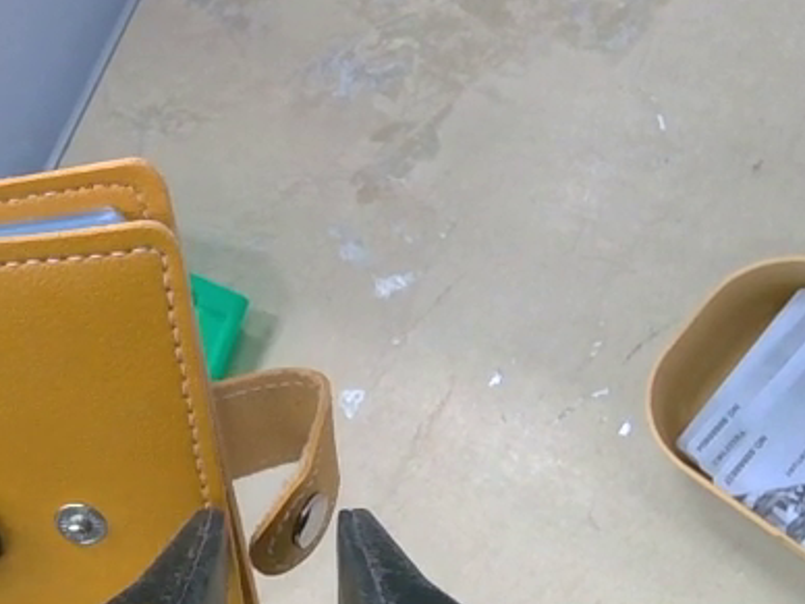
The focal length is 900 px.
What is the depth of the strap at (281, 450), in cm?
15.9
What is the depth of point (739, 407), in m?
0.381
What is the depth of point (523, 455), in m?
0.453
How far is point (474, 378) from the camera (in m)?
0.475
